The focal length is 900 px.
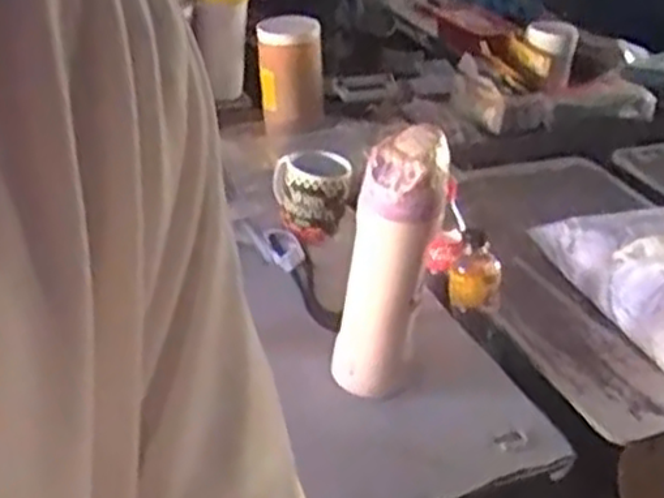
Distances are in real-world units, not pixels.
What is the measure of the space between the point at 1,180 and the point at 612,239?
0.970 meters

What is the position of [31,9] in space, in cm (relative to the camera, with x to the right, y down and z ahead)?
(-7.4, -5.9, 22.2)

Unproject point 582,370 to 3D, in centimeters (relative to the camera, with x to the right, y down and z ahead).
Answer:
(27.2, 13.2, 98.3)

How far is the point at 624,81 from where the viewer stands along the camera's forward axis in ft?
4.910

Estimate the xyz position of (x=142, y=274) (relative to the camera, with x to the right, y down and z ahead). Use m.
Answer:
(-0.052, 0.007, 0.249)

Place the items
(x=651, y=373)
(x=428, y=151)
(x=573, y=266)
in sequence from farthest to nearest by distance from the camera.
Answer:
(x=573, y=266), (x=651, y=373), (x=428, y=151)

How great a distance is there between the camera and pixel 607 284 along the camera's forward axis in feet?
3.505

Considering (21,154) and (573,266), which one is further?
(573,266)

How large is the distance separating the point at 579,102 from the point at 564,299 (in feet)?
1.715

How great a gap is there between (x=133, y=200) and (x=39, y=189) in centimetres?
2.6

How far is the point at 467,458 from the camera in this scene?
863 millimetres

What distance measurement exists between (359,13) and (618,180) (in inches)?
21.05

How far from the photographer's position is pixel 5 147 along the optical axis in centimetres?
21.8

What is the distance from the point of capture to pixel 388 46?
160.5 cm

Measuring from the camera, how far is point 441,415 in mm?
905

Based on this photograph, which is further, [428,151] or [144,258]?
[428,151]

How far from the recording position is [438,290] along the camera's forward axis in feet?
3.480

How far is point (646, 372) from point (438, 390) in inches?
9.16

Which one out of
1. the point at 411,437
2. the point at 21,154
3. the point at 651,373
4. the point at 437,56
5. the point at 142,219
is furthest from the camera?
the point at 437,56

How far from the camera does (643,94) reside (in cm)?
148.8

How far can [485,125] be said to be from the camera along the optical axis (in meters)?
1.471

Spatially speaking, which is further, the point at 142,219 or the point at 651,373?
the point at 651,373

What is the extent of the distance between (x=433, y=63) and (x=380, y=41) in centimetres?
15.6
